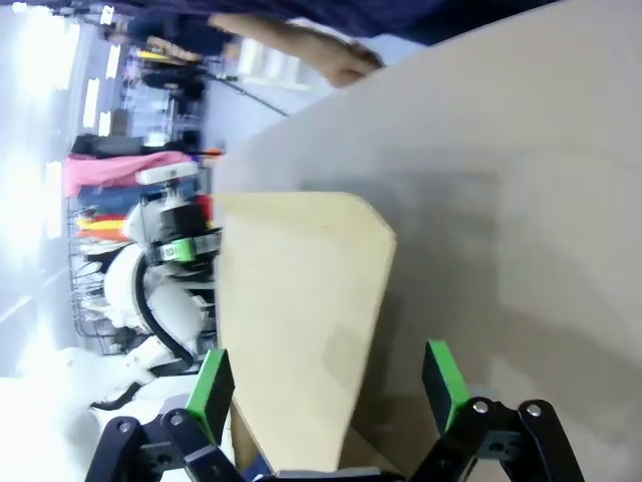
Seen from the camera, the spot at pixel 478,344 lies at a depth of 173 millimeters.
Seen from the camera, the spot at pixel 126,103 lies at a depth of 4746 millimeters.
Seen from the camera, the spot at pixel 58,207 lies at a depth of 4195 millimeters.
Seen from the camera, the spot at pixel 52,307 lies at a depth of 3776 millimeters.
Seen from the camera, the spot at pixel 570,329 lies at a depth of 126 millimeters.
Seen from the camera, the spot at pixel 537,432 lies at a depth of 86 millimeters.
